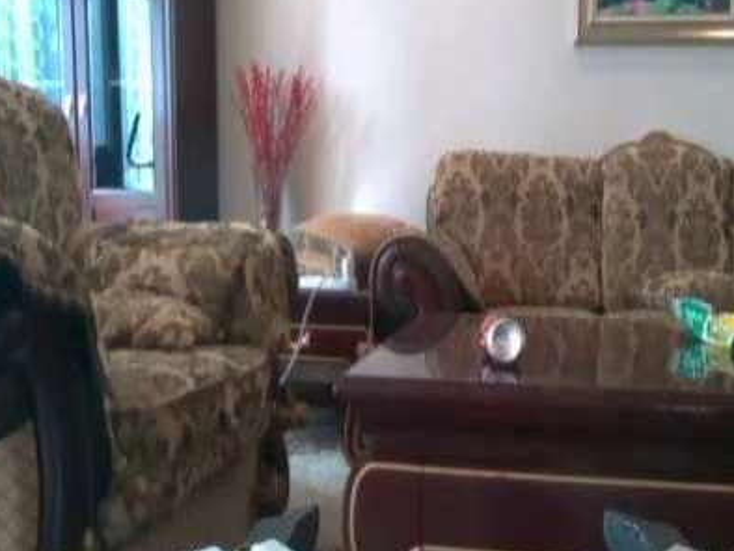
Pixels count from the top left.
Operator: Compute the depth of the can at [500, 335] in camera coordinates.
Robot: Approximately 90 centimetres
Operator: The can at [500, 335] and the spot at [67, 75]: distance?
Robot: Approximately 264 centimetres
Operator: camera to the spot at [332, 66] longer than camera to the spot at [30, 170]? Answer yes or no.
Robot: Yes
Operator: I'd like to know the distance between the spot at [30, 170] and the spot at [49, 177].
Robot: Approximately 7 centimetres
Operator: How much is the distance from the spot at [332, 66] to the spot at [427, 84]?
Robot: Approximately 48 centimetres
